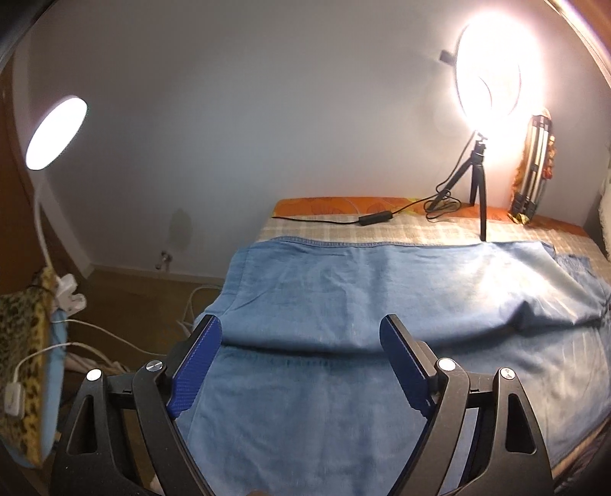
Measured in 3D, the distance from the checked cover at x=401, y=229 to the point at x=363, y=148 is 19.6 centimetres.
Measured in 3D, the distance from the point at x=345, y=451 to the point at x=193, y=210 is 64.2 centimetres.
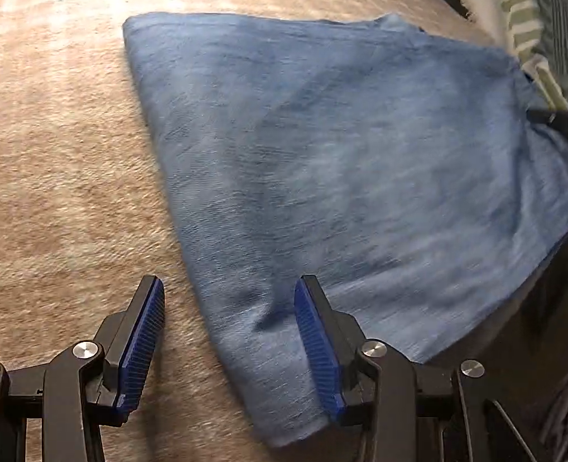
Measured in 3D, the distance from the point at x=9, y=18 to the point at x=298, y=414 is 40.4 centimetres.
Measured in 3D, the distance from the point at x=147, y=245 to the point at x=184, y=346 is 5.6 centimetres.
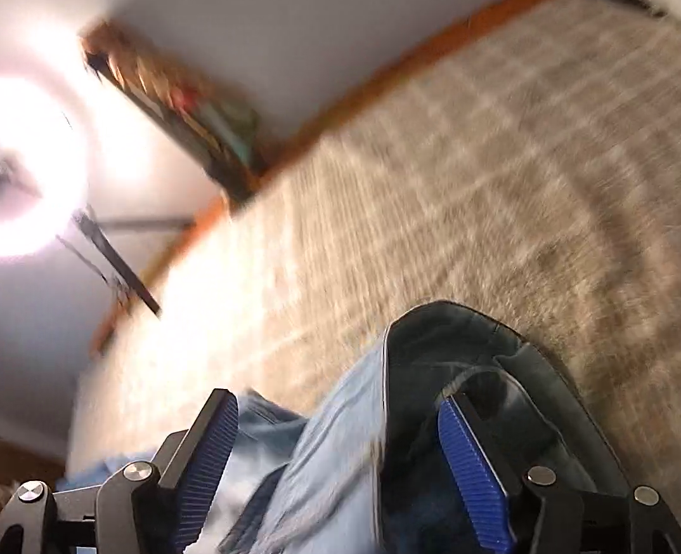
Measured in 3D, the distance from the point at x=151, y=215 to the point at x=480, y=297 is 58.9 centimetres.
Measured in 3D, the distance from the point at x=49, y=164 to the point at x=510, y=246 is 63.0 centimetres.
